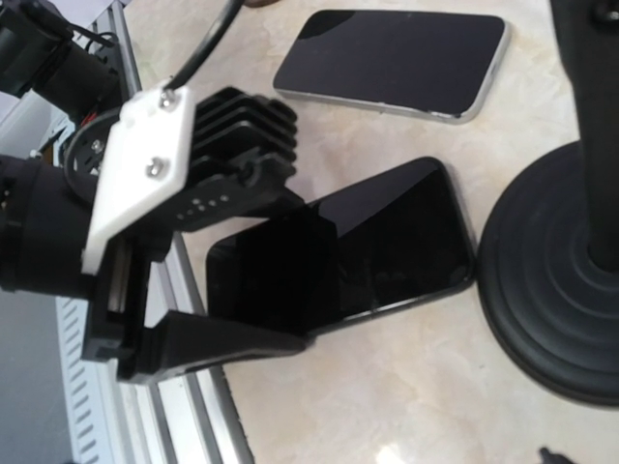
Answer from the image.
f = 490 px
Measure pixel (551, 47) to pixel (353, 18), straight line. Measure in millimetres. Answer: 130 millimeters.
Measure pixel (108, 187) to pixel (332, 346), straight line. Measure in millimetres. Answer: 129 millimeters.
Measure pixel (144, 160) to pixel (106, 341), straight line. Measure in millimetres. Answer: 74 millimeters.
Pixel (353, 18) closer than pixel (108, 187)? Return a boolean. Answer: False
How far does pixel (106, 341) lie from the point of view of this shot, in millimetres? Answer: 176 millimeters.
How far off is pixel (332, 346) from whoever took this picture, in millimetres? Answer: 234 millimeters.
